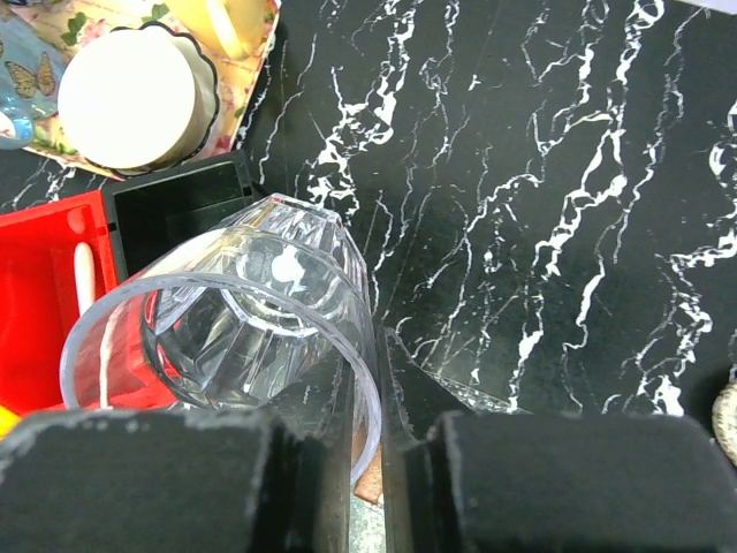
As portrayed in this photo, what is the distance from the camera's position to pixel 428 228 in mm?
411

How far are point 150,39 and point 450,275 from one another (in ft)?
1.046

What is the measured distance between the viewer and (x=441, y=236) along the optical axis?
40.9cm

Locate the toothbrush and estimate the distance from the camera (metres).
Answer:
(84, 277), 0.412 metres

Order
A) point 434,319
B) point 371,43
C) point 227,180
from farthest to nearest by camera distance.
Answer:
point 371,43, point 434,319, point 227,180

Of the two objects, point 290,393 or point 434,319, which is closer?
point 290,393

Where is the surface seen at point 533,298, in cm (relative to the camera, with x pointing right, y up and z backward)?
(14.2, -1.6, -39.7)

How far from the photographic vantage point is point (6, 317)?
0.371 metres

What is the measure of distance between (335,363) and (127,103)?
357 mm

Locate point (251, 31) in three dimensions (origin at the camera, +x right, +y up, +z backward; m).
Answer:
(-0.110, 0.225, -0.404)

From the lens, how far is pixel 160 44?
0.362 metres

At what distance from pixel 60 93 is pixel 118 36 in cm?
6.7

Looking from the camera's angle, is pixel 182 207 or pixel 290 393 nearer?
pixel 290 393

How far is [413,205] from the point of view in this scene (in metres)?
0.414

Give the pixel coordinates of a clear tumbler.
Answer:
[242,288]

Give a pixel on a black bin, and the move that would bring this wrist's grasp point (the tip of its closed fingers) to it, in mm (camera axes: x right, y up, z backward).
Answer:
[173,207], offset (-180, 86, -259)

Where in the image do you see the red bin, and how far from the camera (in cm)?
(35, 254), 41.7 cm

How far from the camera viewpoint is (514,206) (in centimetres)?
40.6

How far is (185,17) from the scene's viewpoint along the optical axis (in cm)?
36.6

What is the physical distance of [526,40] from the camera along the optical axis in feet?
1.375
